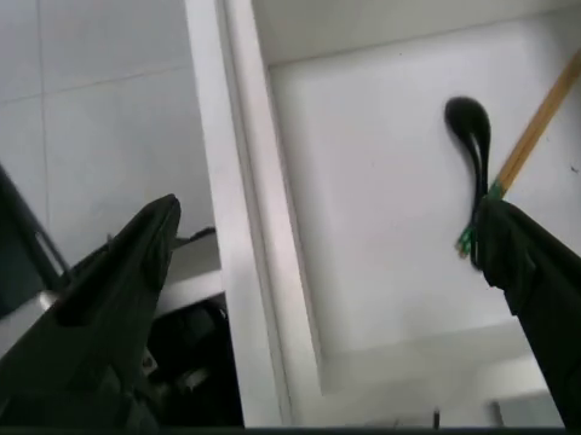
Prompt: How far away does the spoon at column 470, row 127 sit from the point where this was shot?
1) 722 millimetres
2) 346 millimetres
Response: 2

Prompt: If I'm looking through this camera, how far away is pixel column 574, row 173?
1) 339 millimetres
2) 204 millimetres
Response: 1

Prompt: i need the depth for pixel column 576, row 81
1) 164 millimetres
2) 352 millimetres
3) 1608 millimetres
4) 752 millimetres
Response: 2

